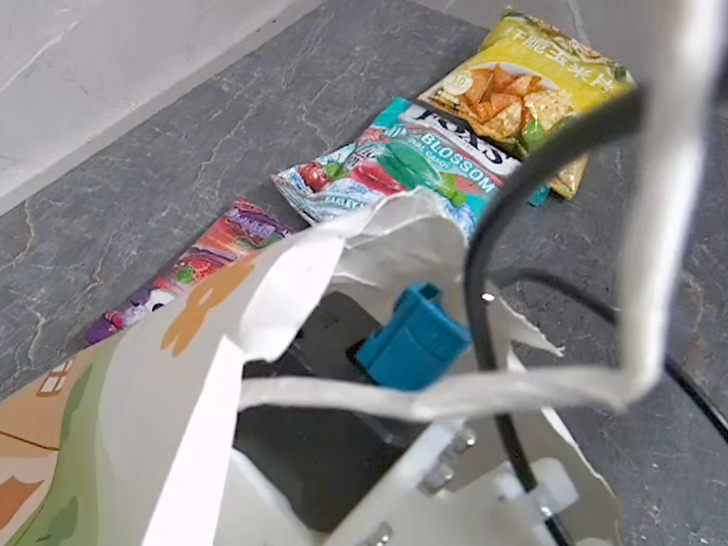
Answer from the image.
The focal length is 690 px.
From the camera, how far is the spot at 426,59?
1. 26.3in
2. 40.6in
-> 1. 26.3in
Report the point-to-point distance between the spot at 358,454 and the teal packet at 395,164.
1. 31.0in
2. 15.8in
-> 2. 15.8in
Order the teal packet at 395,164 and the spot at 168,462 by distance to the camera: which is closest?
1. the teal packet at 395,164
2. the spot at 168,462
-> 2. the spot at 168,462
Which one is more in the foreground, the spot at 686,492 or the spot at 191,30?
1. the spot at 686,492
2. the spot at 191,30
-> 1. the spot at 686,492
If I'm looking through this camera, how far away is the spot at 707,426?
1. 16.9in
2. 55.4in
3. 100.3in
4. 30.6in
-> 1. 16.9in
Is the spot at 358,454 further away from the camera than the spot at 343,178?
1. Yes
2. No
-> 2. No
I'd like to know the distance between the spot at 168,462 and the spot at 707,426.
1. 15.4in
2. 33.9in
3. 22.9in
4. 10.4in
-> 1. 15.4in
